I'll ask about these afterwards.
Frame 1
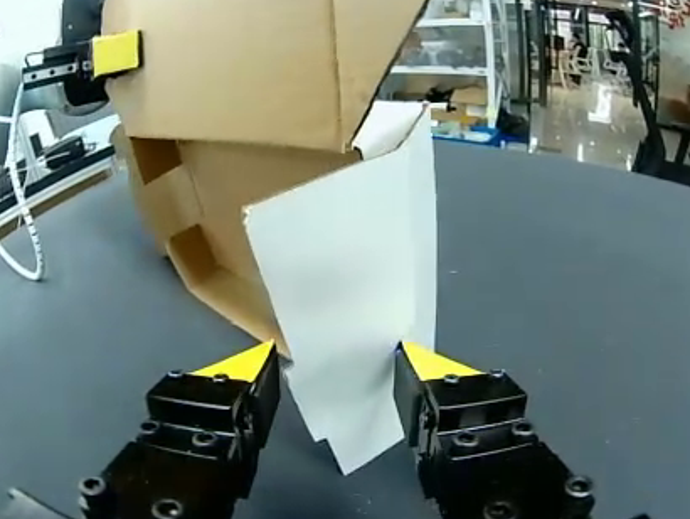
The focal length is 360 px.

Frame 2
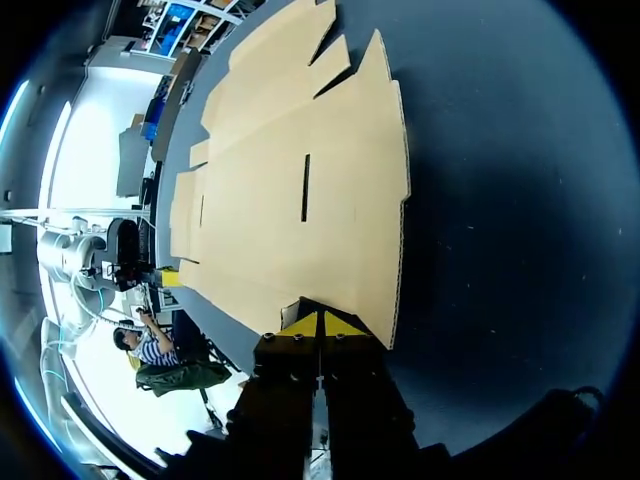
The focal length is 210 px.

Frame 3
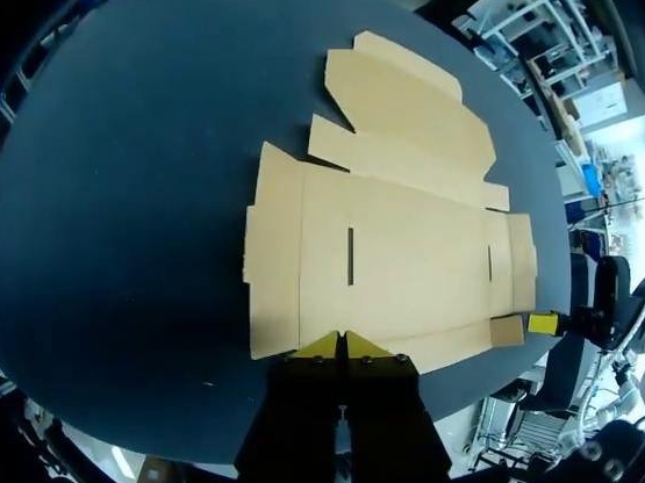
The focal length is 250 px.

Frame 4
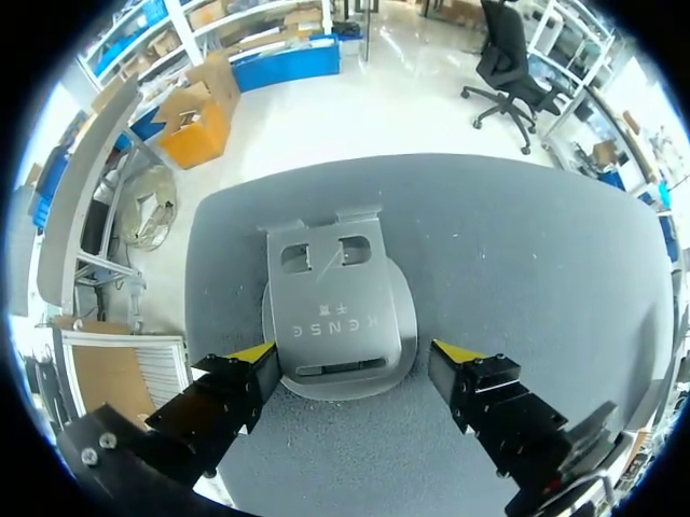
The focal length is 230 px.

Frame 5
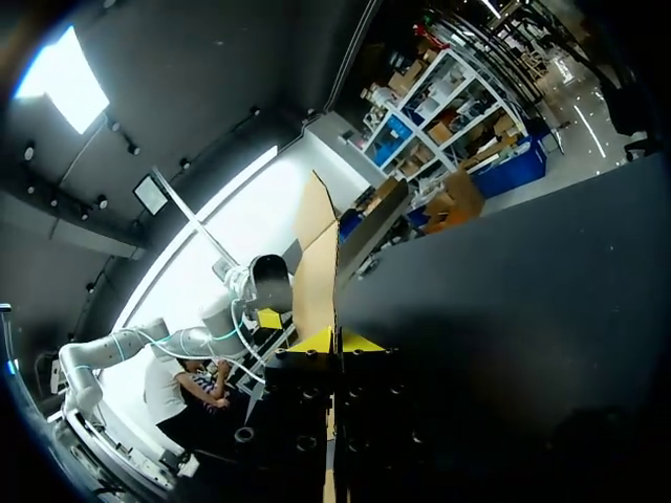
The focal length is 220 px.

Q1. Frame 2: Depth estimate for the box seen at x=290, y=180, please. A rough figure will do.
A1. The box seen at x=290, y=180 sits about 0.14 metres away.

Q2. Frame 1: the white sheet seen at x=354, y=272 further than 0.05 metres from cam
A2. Yes

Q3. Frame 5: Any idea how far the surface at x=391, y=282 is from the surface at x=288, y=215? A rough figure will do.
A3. ~3.12 metres

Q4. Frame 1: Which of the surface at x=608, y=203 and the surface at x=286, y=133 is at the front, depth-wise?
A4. Pretty sure it's the surface at x=286, y=133.

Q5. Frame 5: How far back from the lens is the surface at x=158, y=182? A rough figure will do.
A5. Looks like 1.29 metres.

